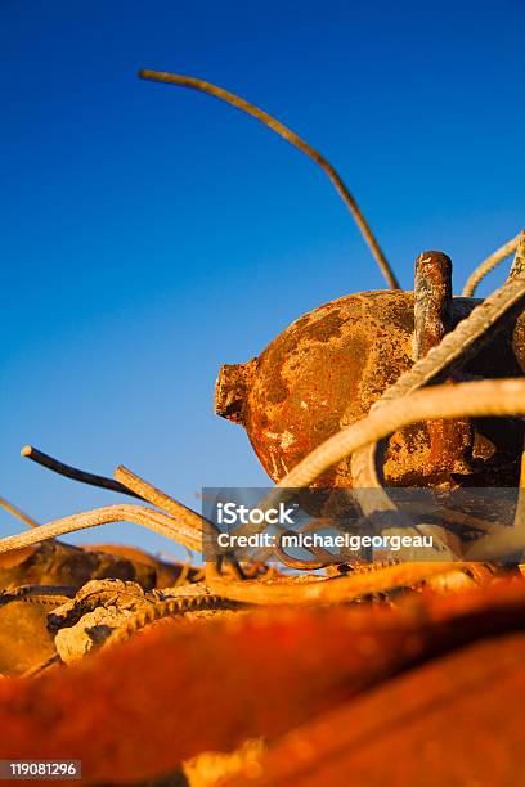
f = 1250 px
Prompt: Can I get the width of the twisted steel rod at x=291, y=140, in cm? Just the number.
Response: 1.3

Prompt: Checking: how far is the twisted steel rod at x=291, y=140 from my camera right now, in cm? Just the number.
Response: 181.6

